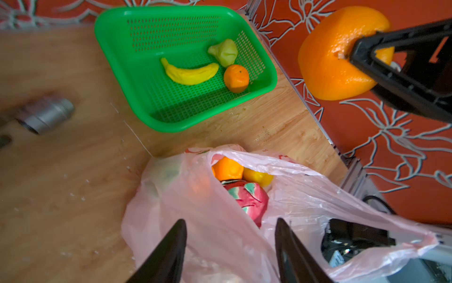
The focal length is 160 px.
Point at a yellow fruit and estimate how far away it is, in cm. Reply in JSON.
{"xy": [189, 77], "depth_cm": 41.0}
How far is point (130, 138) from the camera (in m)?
0.339
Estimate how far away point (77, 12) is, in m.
0.361
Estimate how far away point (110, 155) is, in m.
0.314
